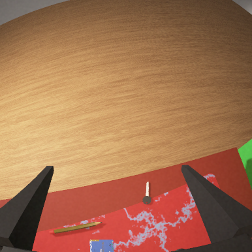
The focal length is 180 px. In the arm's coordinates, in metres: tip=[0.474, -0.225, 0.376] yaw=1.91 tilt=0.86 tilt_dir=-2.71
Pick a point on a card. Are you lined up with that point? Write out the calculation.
Card: at (102, 247)
Where the gripper would land if lowered vertically: (124, 201)
Gap right in the picture: about -0.051 m
Gap up in the picture: about -0.109 m
Picture right, in the arm's axes = (cos(yaw), sin(yaw)) = (cos(1.91), sin(1.91)) = (-0.333, 0.943)
Picture up, in the arm's axes = (-sin(yaw), cos(yaw)) = (-0.943, -0.333)
Move = gap right * picture right + gap up * picture up = -0.051 * (-0.333, 0.943) + (-0.109) * (-0.943, -0.333) = (0.120, -0.012) m
Goal = tip + move = (0.474, -0.225) + (0.120, -0.012) = (0.594, -0.237) m
Length of the move = sqrt(0.120^2 + (-0.012)^2) = 0.121 m
Lined up (within 0.02 m)? 0.121 >= 0.02, so no
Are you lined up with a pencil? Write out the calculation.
Pencil: at (74, 228)
Where the gripper would land if lowered vertically: (124, 201)
Gap right in the picture: about -0.113 m
Gap up in the picture: about -0.064 m
Picture right, in the arm's axes = (cos(yaw), sin(yaw)) = (cos(1.91), sin(1.91)) = (-0.333, 0.943)
Picture up, in the arm's axes = (-sin(yaw), cos(yaw)) = (-0.943, -0.333)
Move = gap right * picture right + gap up * picture up = -0.113 * (-0.333, 0.943) + (-0.064) * (-0.943, -0.333) = (0.098, -0.085) m
Goal = tip + move = (0.474, -0.225) + (0.098, -0.085) = (0.572, -0.310) m
Length of the move = sqrt(0.098^2 + (-0.085)^2) = 0.130 m
Lined up (within 0.02 m)? 0.130 >= 0.02, so no
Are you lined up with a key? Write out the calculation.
Key: at (147, 197)
Where the gripper would land if lowered vertically: (124, 201)
Gap right in the picture: about 0.054 m
Gap up in the picture: about 0.006 m
Picture right, in the arm's axes = (cos(yaw), sin(yaw)) = (cos(1.91), sin(1.91)) = (-0.333, 0.943)
Picture up, in the arm's axes = (-sin(yaw), cos(yaw)) = (-0.943, -0.333)
Move = gap right * picture right + gap up * picture up = 0.054 * (-0.333, 0.943) + 0.006 * (-0.943, -0.333) = (-0.024, 0.049) m
Goal = tip + move = (0.474, -0.225) + (-0.024, 0.049) = (0.450, -0.176) m
Length of the move = sqrt((-0.024)^2 + 0.049^2) = 0.055 m
Lined up (within 0.02 m)? 0.055 >= 0.02, so no
